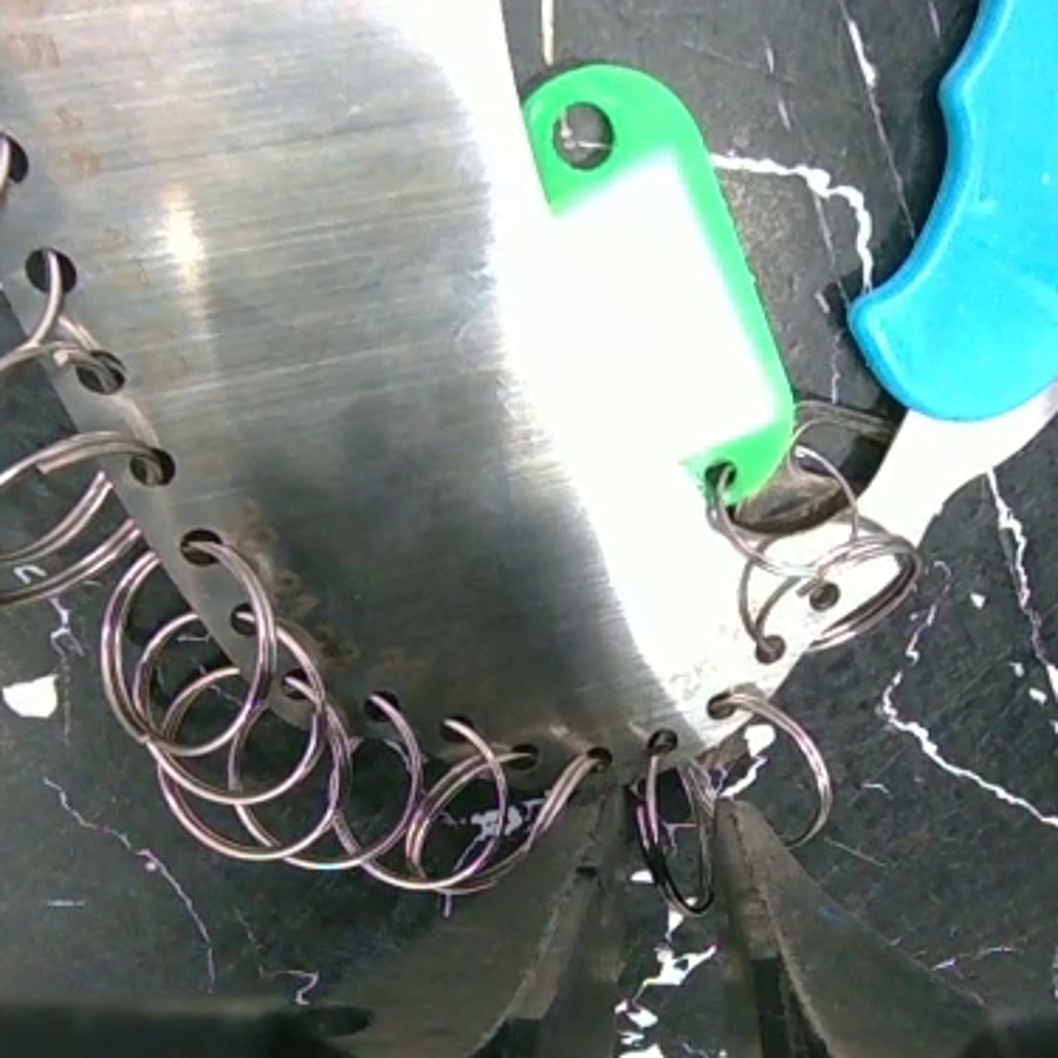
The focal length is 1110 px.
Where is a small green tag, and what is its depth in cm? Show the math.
Pixel: (633, 184)
Opposite edges: (585, 68), (755, 492)
Size in the image = √((755 − 585)² + (492 − 68)²) = 457 px
Real size ≈ 4.8 cm
Depth = focal length × real size / size in the image = 1110 × 4.8 / 457 = 11.7 cm
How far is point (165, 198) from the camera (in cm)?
10.2
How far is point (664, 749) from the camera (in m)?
0.151
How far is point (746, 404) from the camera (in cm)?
12.5
